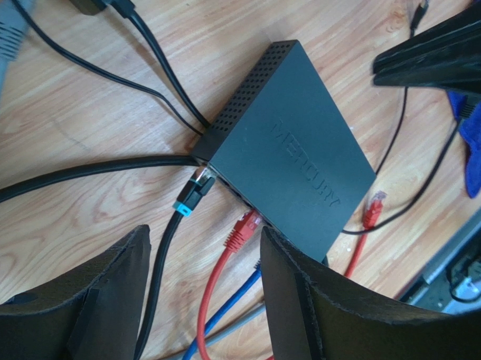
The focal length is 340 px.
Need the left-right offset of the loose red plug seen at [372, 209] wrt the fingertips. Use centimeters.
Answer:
17.1 cm to the right
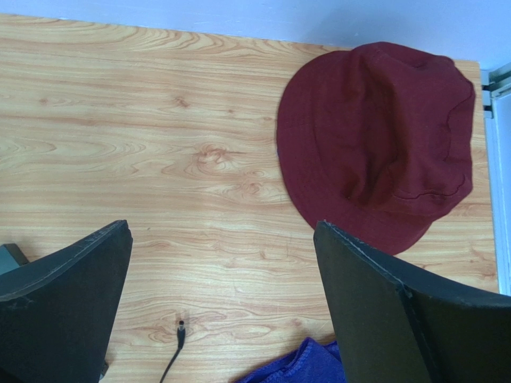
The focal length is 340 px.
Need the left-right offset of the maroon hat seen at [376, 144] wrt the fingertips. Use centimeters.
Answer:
15.5 cm to the right
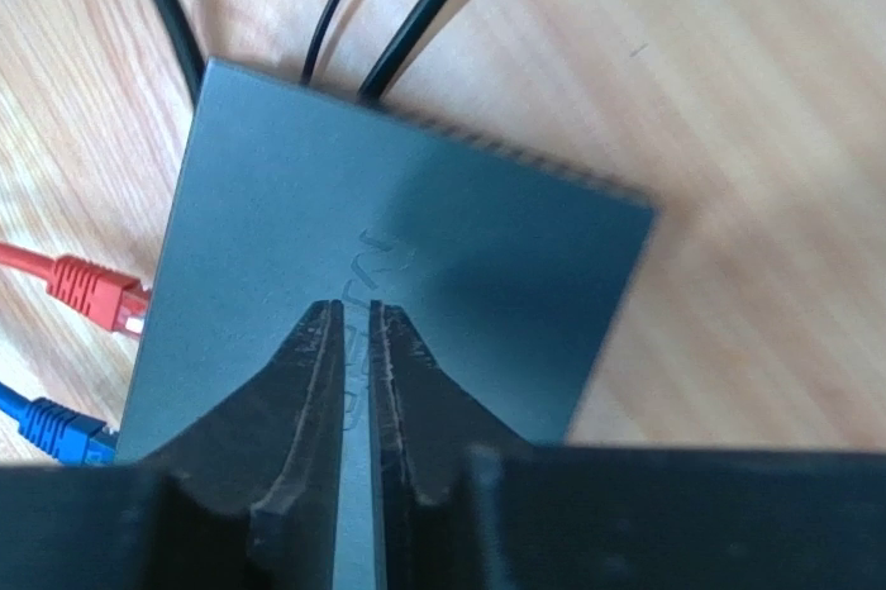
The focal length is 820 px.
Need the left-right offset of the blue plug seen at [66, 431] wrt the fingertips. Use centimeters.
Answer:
8.0 cm to the left
